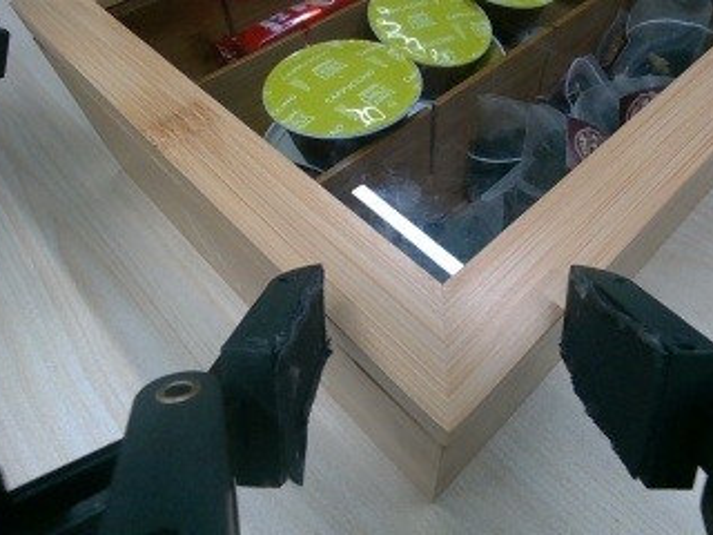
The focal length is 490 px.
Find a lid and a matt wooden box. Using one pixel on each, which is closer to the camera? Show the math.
Lid: at (342, 88), depth ≈ 15.9 cm
Matt wooden box: at (444, 344), depth ≈ 10.2 cm
Compare the depths: 10.2 < 15.9
Answer: matt wooden box
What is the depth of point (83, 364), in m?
0.195
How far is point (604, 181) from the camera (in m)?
0.129
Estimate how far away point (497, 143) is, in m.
0.192
